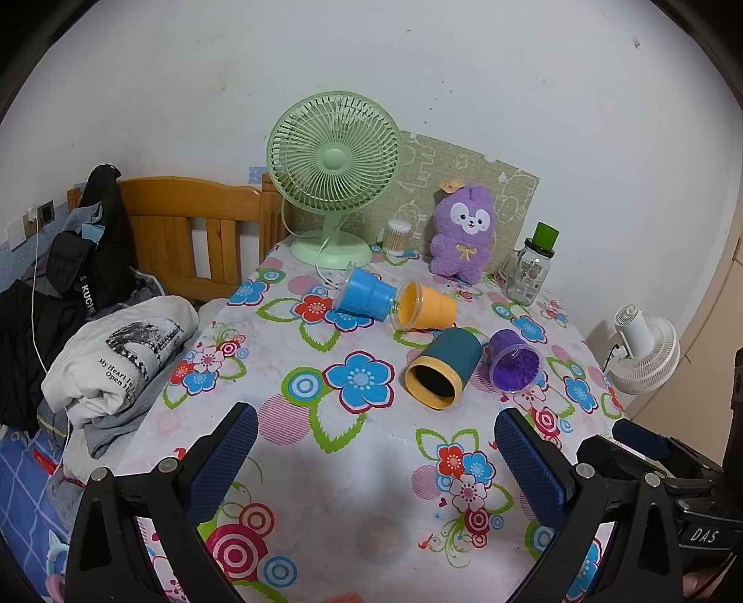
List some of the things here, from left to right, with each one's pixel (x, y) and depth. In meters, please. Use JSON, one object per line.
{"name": "wooden headboard", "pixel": [159, 209], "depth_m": 0.580}
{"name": "green electric fan", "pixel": [332, 155], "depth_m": 0.369}
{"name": "blue cup", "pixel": [360, 293], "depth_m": 0.397}
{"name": "cotton swab container", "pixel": [397, 232], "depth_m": 0.612}
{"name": "orange cup", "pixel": [417, 306], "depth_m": 0.383}
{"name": "purple plush toy", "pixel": [465, 220], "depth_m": 0.552}
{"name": "purple cup", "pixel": [514, 365], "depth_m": 0.371}
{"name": "glass bottle", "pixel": [529, 269], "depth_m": 0.538}

